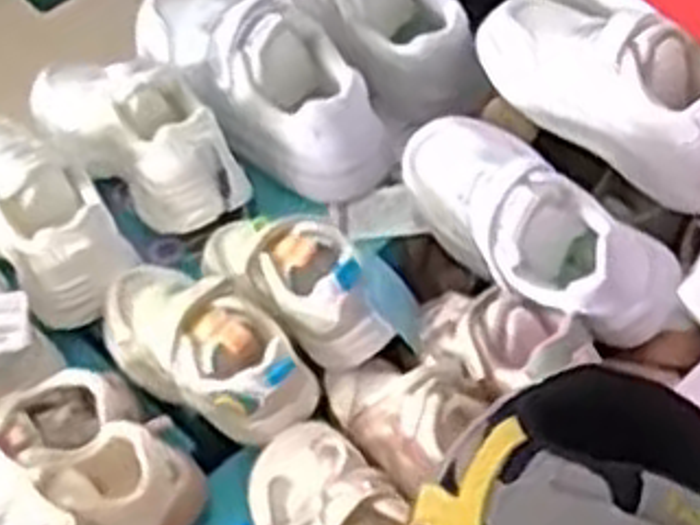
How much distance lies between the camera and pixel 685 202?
0.894 m

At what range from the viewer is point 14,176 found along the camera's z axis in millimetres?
928

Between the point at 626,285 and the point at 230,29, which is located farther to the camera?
the point at 230,29

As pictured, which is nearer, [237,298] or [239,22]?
[237,298]

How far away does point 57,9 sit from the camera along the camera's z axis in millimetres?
1987

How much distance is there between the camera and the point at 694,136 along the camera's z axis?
0.849 metres

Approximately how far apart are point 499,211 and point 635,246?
88 millimetres

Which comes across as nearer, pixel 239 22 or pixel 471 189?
pixel 471 189

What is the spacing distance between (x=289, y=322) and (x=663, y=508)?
611mm

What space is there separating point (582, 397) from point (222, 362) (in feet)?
1.800

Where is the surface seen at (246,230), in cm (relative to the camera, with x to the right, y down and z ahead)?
(-7.0, -2.2, 93.6)

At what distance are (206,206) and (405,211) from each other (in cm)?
14.0

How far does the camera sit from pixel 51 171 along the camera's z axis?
36.62 inches

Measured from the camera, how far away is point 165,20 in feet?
3.428

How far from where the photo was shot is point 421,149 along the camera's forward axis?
3.037 feet

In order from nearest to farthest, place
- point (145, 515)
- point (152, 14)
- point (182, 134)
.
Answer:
point (145, 515) < point (182, 134) < point (152, 14)

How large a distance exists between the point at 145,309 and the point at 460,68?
28.6 centimetres

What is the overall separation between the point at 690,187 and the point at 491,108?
16.0 centimetres

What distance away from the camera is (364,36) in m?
1.002

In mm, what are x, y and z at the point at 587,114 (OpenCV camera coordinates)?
(159, -100, 894)

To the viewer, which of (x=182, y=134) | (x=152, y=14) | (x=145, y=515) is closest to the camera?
(x=145, y=515)

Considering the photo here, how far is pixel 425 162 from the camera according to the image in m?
0.917

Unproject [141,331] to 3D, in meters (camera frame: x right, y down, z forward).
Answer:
(-0.135, 0.045, 0.900)
